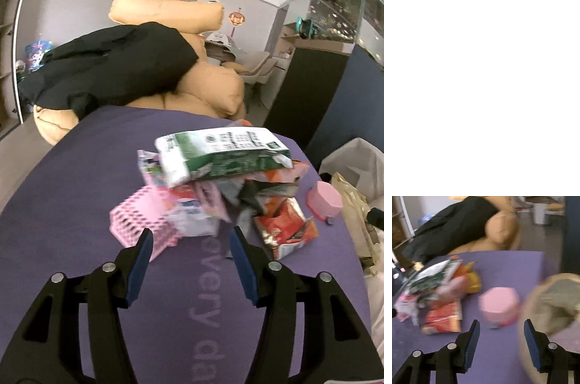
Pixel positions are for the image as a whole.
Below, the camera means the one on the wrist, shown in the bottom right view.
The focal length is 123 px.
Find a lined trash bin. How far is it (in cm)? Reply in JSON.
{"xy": [571, 310], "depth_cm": 22.4}
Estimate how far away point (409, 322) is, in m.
0.247
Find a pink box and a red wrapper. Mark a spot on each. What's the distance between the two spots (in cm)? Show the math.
Pink box: at (499, 304), depth ≈ 19.4 cm
Red wrapper: at (442, 318), depth ≈ 20.5 cm
Difference in the image plane ≈ 11.1 cm
Depth difference = 20.5 - 19.4 = 1.1 cm
Distance = √(difference in the image plane² + depth difference²) = √(11.1² + 1.1²) = 11.2 cm
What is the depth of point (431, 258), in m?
0.551
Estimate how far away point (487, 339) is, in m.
0.188
